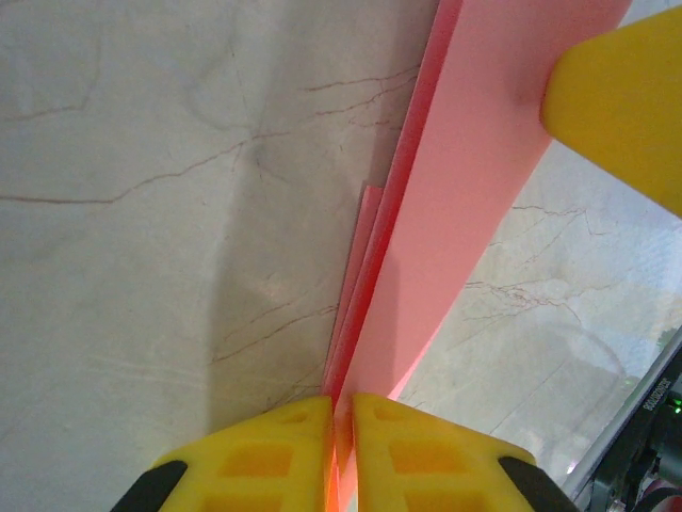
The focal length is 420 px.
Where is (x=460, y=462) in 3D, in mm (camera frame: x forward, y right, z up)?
(65, 20, -32)

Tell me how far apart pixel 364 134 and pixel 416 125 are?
0.01 metres

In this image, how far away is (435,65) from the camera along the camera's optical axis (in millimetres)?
84

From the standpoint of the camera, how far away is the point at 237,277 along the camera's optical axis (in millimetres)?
71

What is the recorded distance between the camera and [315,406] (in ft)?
0.27

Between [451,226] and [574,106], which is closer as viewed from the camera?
[574,106]

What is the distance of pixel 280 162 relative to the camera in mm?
71

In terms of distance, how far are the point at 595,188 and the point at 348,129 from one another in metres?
0.13

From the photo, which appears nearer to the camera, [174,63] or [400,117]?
[174,63]

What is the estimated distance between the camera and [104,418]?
63mm

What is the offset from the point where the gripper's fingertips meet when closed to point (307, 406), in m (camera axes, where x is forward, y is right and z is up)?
(-0.011, -0.006, 0.006)

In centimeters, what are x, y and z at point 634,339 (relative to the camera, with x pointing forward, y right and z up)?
(25.5, 18.5, -5.1)

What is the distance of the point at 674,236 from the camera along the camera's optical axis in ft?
0.84

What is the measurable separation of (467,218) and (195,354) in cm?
7.1

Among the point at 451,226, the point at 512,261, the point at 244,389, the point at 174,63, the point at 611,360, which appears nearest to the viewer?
the point at 174,63

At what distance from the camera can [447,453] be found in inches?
2.73

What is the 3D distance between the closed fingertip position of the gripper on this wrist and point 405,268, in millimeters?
36

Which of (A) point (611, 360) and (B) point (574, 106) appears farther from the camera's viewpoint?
(A) point (611, 360)

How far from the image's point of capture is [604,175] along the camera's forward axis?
6.43 inches

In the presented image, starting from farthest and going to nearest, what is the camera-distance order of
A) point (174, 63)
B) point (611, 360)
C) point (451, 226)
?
point (611, 360), point (451, 226), point (174, 63)

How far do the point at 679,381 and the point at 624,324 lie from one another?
0.19 meters

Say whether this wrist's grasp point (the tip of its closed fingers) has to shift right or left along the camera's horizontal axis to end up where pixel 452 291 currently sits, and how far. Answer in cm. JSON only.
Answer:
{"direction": "right", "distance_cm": 3.0}

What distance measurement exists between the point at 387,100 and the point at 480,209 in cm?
4.1

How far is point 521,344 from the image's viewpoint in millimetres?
151

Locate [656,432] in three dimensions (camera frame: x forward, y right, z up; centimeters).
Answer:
(30.9, 24.0, -13.1)

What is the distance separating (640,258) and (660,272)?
50 mm

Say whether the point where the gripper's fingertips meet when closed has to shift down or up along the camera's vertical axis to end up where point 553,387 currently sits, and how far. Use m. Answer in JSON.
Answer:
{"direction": "down", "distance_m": 0.023}
